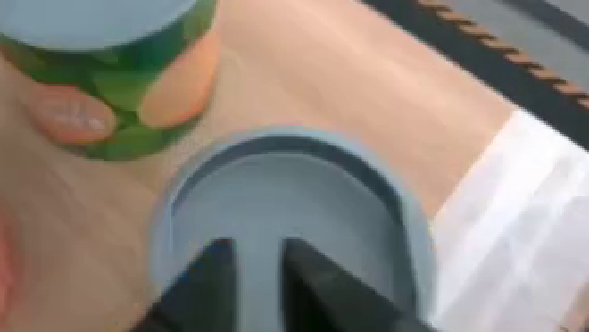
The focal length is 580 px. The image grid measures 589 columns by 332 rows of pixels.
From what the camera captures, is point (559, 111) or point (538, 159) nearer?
point (538, 159)

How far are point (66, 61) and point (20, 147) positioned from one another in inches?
2.51

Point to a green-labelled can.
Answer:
[100, 6]

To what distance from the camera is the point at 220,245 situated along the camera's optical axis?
101 millimetres

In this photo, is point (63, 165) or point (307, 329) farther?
point (63, 165)

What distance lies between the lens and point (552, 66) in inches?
55.92

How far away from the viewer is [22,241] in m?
0.165

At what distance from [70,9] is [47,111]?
0.032m

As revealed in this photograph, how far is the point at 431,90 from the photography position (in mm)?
203

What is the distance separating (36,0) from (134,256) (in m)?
0.077

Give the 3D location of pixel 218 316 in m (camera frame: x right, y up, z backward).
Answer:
(-0.010, -0.019, -0.074)

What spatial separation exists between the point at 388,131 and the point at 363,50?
3.1cm

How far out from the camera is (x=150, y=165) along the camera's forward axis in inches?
7.04

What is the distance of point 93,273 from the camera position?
0.167 metres

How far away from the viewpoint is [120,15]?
13.7 centimetres

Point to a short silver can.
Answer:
(363, 202)

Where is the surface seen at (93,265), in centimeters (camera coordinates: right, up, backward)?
(-6.1, -3.0, -16.9)

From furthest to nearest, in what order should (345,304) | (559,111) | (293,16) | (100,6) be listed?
(559,111) > (293,16) > (100,6) > (345,304)

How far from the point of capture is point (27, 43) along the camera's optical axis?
0.122m
